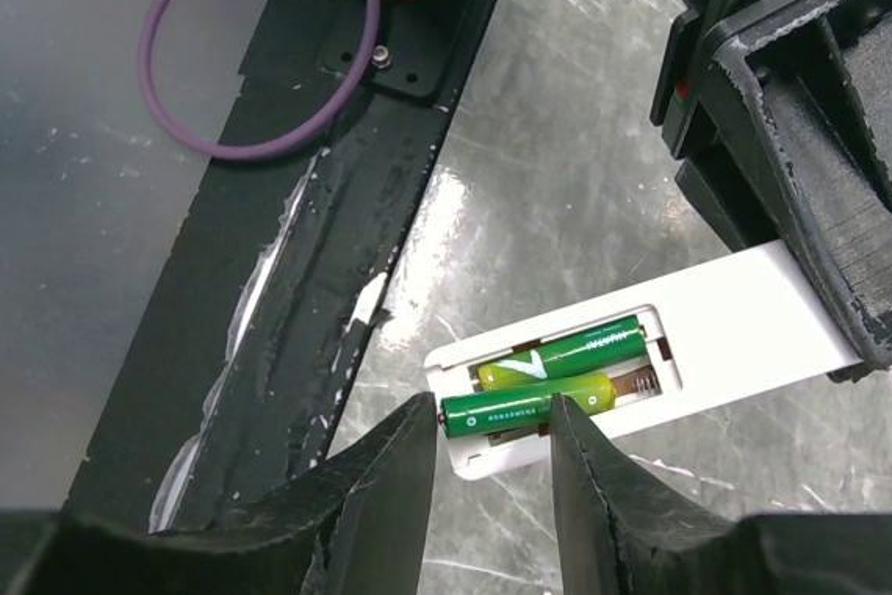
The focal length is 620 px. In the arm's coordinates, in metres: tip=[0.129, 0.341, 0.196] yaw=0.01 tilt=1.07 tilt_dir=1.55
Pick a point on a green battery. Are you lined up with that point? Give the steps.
Green battery: at (520, 406)
Going straight down, the gripper lands at: (490, 413)
Offset right in the image ≈ 0.007 m
Offset up in the image ≈ 0.002 m
Image right, in the arm's axes = (cos(yaw), sin(yaw)) = (cos(0.01), sin(0.01)) = (1.000, 0.010)
Image up, in the arm's axes = (-sin(yaw), cos(yaw)) = (-0.010, 1.000)
Move = offset right × image right + offset up × image up = 0.007 × (1.000, 0.010) + 0.002 × (-0.010, 1.000) = (0.007, 0.002) m
New position = tip + move = (0.129, 0.341) + (0.007, 0.002) = (0.136, 0.343) m
Distance to move = √(0.007² + 0.002²) = 0.007 m
Lined up (within 0.02 m)? 0.007 < 0.02, so yes
